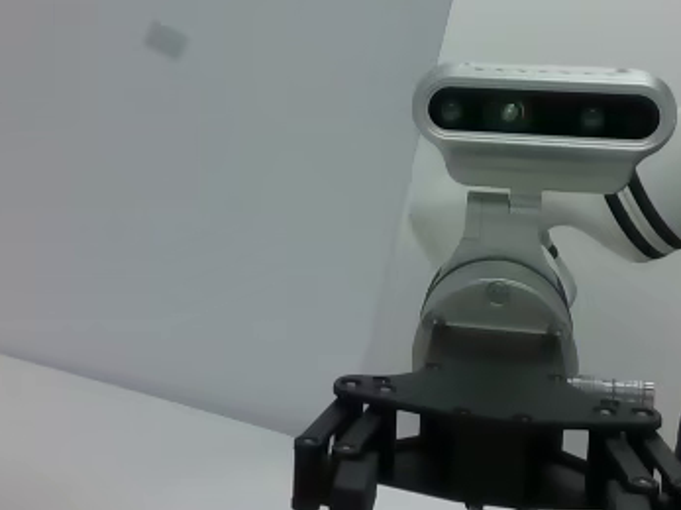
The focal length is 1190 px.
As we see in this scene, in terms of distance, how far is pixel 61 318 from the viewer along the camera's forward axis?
3.018 ft

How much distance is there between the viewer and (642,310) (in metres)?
1.82

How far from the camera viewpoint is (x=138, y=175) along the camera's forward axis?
908 millimetres

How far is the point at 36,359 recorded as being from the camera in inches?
36.32

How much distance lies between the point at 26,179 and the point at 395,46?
302 millimetres

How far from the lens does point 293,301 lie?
0.91 metres

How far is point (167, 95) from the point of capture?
0.90m

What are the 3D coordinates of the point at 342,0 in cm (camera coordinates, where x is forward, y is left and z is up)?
(88.7, -0.2, 19.1)

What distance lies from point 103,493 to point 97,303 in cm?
25.1

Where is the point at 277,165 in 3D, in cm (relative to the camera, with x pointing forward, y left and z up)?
(90.2, 4.7, 6.8)

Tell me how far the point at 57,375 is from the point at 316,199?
237mm

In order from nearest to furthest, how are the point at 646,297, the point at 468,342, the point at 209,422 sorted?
the point at 468,342
the point at 209,422
the point at 646,297

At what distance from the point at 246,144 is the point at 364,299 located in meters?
0.15

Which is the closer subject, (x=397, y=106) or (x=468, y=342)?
(x=468, y=342)

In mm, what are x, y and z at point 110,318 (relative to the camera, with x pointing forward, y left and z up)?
(918, 177, -49)

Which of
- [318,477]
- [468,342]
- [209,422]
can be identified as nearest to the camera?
[318,477]

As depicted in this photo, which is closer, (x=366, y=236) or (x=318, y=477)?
(x=318, y=477)

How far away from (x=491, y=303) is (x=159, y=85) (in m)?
0.50

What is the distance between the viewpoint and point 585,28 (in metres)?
1.70

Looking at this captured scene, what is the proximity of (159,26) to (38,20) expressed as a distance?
95 mm

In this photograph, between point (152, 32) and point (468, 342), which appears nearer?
point (468, 342)

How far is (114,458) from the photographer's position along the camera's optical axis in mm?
756

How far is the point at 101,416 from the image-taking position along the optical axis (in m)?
0.83
